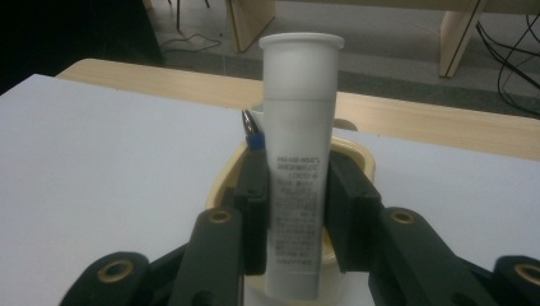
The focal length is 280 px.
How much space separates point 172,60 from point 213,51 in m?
0.26

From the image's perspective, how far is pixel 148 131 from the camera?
0.36 metres

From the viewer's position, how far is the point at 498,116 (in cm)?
35.7

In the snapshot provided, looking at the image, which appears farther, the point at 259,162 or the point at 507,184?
the point at 507,184

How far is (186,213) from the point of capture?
11.03 inches

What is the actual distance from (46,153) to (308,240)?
1.339 feet

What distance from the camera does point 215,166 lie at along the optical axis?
317 millimetres

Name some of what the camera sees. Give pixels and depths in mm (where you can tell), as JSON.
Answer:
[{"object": "pen", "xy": [252, 130], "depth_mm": 172}, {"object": "beige holder cup", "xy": [355, 153]}, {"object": "white tube", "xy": [301, 128], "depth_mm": 82}]

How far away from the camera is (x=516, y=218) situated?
0.809ft

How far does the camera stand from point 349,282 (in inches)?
8.76

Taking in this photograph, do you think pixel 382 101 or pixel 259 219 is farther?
pixel 382 101

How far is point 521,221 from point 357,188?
0.27 metres

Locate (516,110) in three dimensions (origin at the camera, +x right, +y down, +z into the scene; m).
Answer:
(1.127, -0.194, 1.256)

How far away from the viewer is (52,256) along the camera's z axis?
0.864 feet

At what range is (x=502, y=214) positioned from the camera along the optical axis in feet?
0.82

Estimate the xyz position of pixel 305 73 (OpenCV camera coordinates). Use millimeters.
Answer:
(10, -22, 78)

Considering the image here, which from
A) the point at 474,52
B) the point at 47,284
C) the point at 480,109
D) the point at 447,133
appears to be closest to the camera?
the point at 47,284

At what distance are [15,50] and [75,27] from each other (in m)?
0.26
